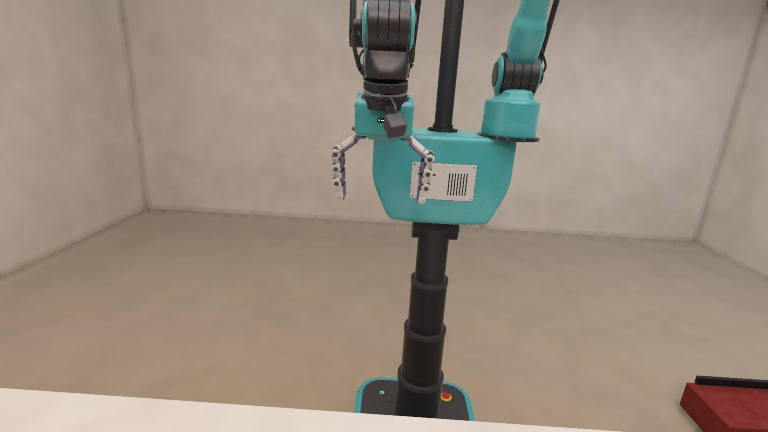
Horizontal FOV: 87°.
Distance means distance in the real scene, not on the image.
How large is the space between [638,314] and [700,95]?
257.5 centimetres

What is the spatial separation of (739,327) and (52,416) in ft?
12.147

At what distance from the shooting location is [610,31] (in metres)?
3.884

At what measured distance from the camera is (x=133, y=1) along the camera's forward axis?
3961 millimetres

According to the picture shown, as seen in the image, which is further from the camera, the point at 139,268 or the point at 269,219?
the point at 269,219

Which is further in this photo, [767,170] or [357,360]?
[767,170]

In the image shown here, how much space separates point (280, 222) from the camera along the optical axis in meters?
4.377

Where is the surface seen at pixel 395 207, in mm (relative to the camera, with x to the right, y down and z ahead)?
(33, -24, 1161)

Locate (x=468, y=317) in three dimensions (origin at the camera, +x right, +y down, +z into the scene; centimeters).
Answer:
(56.8, 68.2, 273.2)

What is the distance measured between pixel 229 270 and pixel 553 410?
2.449m

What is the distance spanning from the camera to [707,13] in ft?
12.492

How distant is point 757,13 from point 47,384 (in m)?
6.057

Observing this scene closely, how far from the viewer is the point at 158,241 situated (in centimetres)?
370.4

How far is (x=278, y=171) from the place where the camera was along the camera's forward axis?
4.416 metres

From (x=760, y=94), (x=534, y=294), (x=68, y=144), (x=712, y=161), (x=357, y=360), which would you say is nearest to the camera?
(x=357, y=360)

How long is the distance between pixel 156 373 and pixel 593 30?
14.642ft

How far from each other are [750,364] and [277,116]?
13.825ft

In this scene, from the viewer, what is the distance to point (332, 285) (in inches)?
120.74

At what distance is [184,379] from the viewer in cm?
203.5

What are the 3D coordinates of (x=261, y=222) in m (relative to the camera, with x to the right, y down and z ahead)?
(-1.309, 0.069, 4.345)

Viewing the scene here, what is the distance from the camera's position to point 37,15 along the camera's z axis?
10.114ft

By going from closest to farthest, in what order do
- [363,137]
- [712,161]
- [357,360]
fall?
[363,137] → [357,360] → [712,161]
